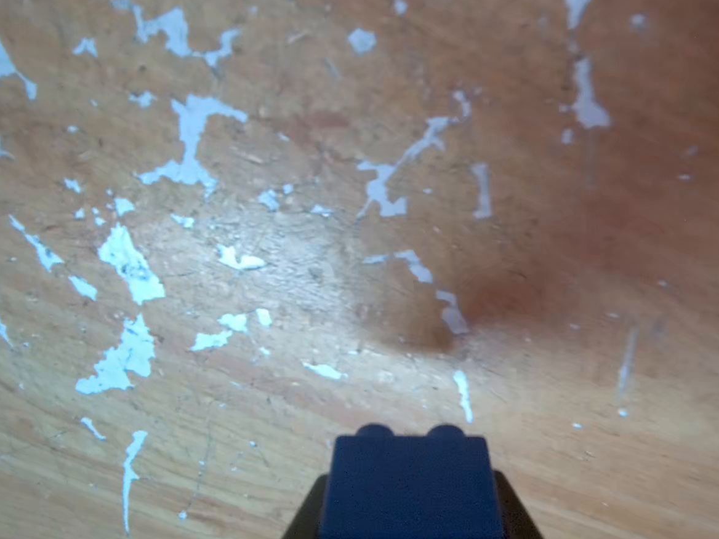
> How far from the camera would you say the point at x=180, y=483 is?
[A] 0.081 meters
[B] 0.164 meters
[B]
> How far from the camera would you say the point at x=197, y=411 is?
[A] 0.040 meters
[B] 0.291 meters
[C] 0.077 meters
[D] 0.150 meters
[D]
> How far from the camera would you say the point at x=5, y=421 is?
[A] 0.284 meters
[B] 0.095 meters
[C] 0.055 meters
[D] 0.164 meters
[D]
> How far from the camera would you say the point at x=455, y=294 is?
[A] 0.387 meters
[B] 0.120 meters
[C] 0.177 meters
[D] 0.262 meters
[B]
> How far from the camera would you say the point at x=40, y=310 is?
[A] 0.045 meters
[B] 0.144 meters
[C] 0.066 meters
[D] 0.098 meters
[B]
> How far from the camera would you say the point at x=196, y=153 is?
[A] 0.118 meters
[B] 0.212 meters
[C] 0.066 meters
[A]
